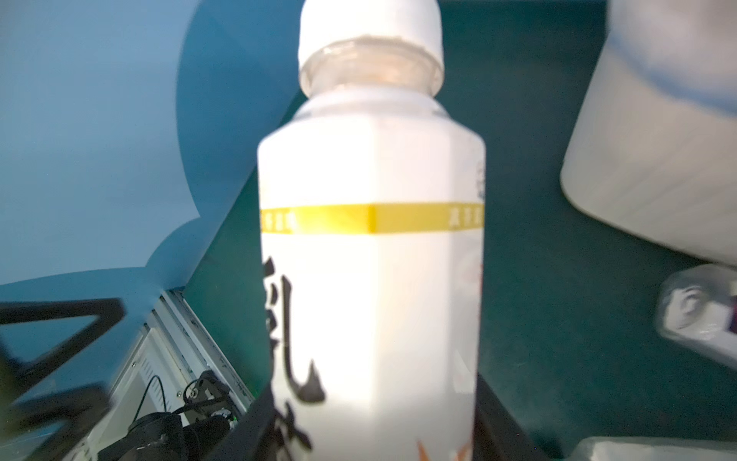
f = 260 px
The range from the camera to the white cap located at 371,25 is 6.3 cm.
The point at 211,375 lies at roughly 43.0 cm from the camera.
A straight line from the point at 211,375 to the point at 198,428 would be 9.2 cm long.
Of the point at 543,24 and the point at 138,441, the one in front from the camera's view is the point at 138,441.
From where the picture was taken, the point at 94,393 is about 11.5 cm away.
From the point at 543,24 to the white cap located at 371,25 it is 47.1 cm.
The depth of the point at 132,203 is 45.6 cm.
